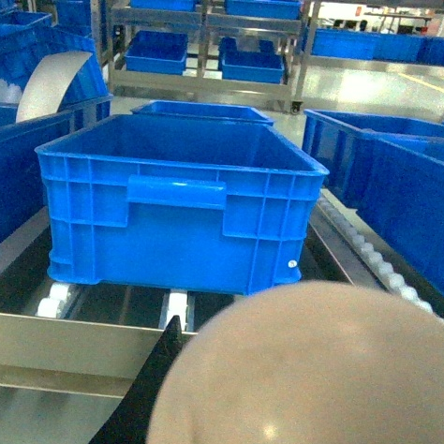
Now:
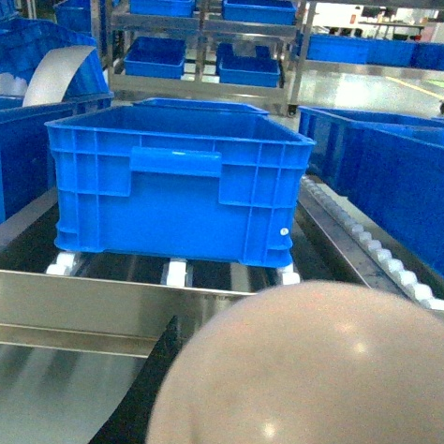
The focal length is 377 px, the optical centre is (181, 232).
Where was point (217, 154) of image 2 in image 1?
[222, 184]
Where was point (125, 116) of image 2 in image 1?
[123, 128]
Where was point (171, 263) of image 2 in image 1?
[172, 295]
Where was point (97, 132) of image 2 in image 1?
[92, 160]
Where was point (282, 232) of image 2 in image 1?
[290, 265]
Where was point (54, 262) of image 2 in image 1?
[47, 295]
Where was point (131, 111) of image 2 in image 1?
[130, 122]
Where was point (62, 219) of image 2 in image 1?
[55, 249]
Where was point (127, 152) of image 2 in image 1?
[124, 181]
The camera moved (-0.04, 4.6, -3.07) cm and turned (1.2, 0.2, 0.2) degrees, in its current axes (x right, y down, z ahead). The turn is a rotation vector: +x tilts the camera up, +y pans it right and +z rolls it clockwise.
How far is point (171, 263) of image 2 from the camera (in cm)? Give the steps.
Same point in image 1: (172, 295)
Lens distortion: small
Corrected for the turn = (172, 295) rotated by (-1.2, -0.2, -0.2) degrees = (171, 303)
Parallax in y = 303 − 263 = 40 px
Pixels from centre = 303 − 232 = 71 px
Depth = (focal length × move down − pixels from centre × move ahead) / parallax = (377 × 4.6 − 71 × (-3.07)) / 40 = (1734.2 − (-217.97)) / 40 = 1952.17 / 40 = 48.8 cm
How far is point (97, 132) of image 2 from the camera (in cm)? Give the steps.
Same point in image 1: (92, 160)
Lens distortion: small
Corrected for the turn = (92, 160) rotated by (-1.2, -0.2, -0.2) degrees = (91, 168)
Parallax in y = 168 − 132 = 36 px
Pixels from centre = 168 − 232 = -64 px
Depth = (focal length × move down − pixels from centre × move ahead) / parallax = (377 × 4.6 − (-64) × (-3.07)) / 36 = (1734.2 − 196.48) / 36 = 1537.72 / 36 = 42.7 cm
